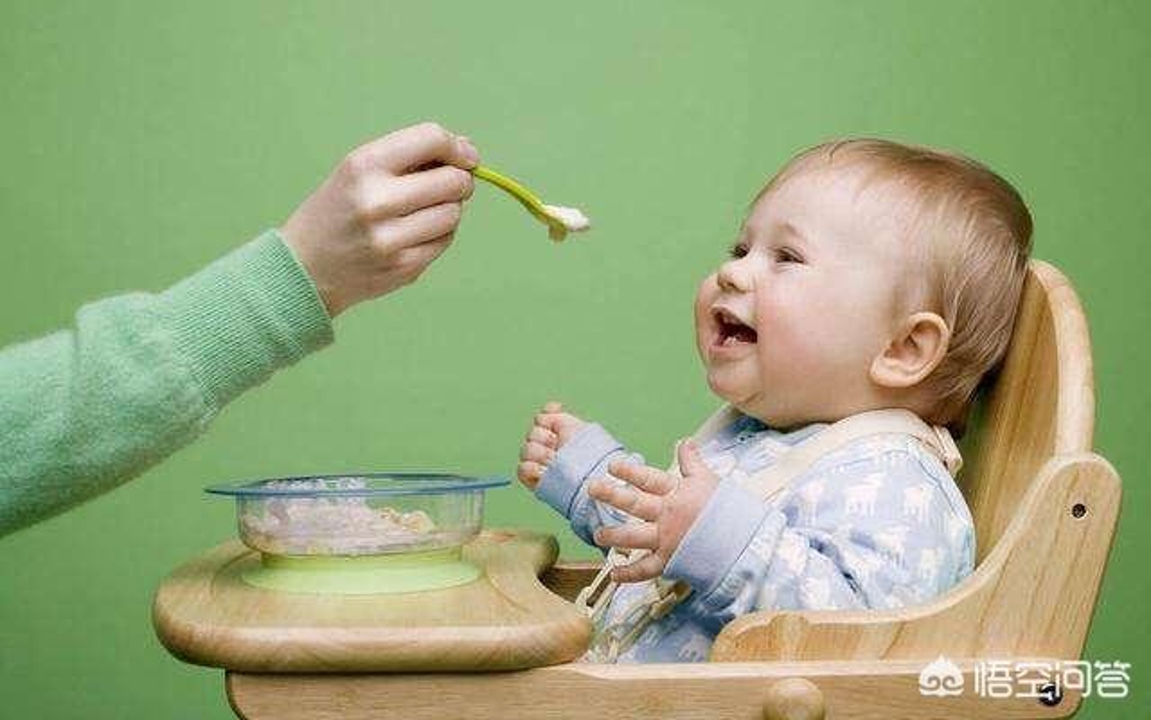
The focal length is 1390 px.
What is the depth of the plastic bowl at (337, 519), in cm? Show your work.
Edges: (206, 491), (506, 481)
Physical size ≈ 17.6 cm
Size in the image = √((506 - 206)² + (491 - 481)²) = 300 px
Depth = focal length × physical size / size in the image = 1390 × 17.6 / 300 = 81.5 cm
